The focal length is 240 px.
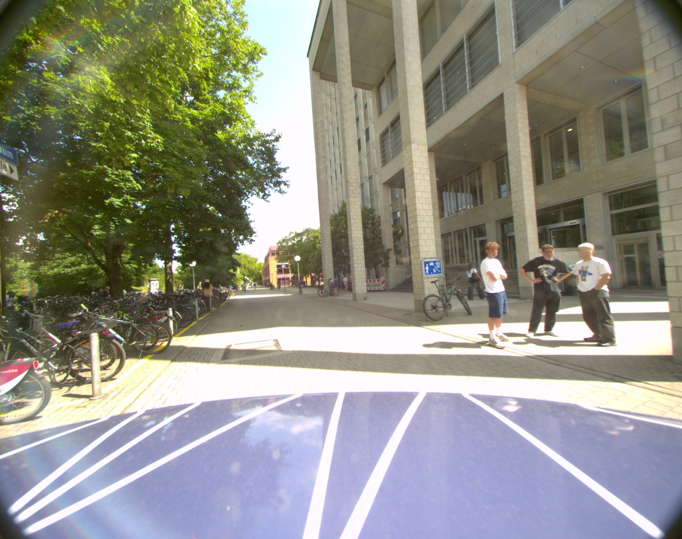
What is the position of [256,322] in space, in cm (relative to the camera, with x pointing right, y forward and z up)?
(-317, 886, -187)

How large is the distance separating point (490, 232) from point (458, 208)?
407 centimetres

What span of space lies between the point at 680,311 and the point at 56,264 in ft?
116

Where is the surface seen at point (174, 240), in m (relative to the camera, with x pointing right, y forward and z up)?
(-8.83, 12.56, 1.64)

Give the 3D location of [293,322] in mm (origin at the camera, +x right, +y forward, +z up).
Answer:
(-1771, 8678, -1804)

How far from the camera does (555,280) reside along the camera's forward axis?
4586 millimetres

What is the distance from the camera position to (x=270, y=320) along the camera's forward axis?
29.9 feet

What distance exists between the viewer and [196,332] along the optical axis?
741 cm

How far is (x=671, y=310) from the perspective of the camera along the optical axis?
3.10 meters

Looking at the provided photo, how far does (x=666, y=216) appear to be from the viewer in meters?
3.11

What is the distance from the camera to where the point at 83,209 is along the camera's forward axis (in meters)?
7.16

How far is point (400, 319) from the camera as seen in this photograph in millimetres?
7876

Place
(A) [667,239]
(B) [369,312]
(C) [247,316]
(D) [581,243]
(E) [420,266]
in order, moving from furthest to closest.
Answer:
1. (D) [581,243]
2. (C) [247,316]
3. (B) [369,312]
4. (E) [420,266]
5. (A) [667,239]

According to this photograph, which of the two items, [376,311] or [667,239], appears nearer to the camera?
[667,239]

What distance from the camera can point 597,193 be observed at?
11603mm

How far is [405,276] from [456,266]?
13.9ft

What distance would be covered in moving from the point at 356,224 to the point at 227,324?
7879 mm

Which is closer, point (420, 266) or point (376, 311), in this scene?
point (420, 266)

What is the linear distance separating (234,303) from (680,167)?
762 inches

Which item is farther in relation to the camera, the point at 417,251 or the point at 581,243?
the point at 581,243

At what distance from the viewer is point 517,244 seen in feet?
33.0

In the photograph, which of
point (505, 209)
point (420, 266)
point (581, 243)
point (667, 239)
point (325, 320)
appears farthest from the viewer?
point (505, 209)

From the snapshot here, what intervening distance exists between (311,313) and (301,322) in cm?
210
